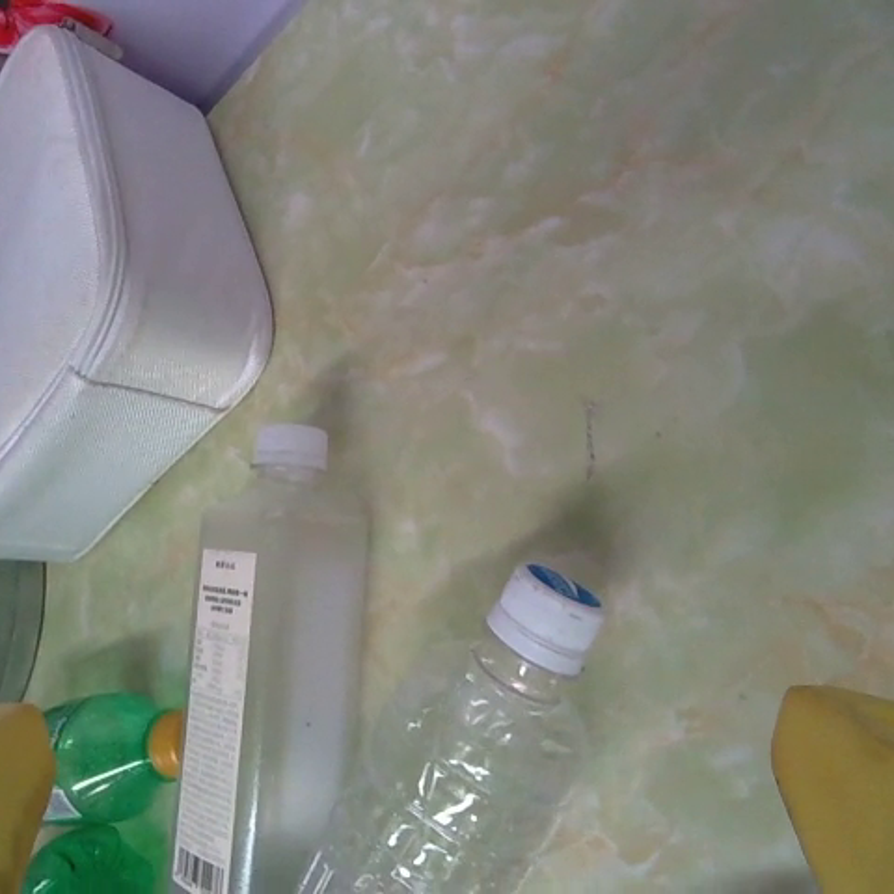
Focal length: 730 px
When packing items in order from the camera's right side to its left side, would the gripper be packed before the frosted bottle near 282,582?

Yes

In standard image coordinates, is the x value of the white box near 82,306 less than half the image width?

Yes

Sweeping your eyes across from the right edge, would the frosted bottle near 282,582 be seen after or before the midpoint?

After

